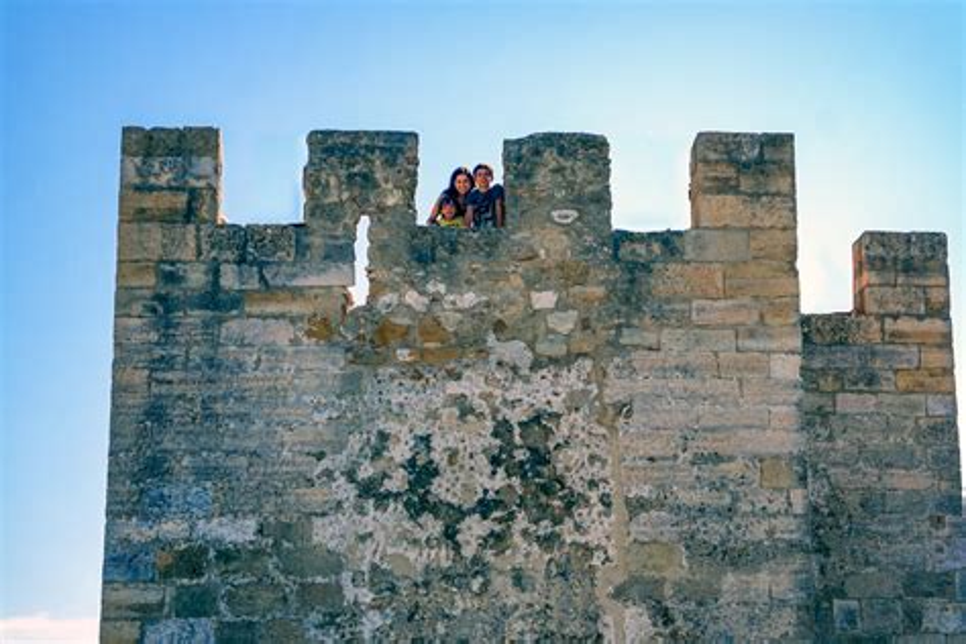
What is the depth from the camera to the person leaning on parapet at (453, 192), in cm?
833.6
